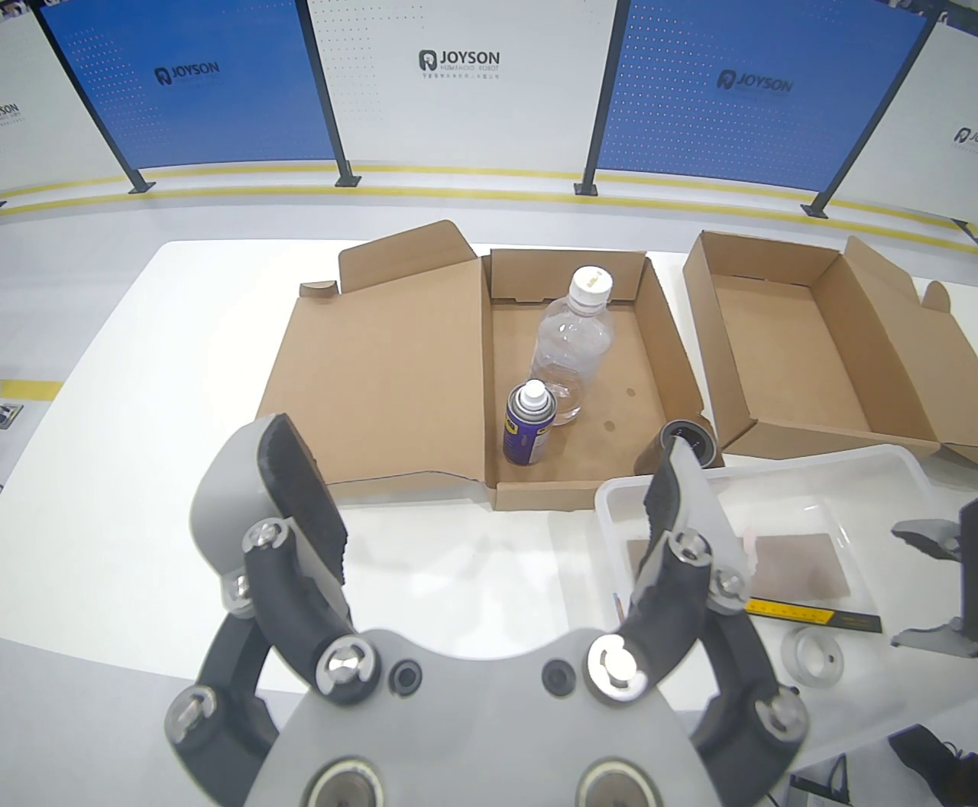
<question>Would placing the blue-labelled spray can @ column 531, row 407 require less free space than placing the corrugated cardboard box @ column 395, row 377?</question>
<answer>Yes.</answer>
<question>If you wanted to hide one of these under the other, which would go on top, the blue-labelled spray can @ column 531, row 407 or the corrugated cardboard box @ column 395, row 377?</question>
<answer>The corrugated cardboard box.</answer>
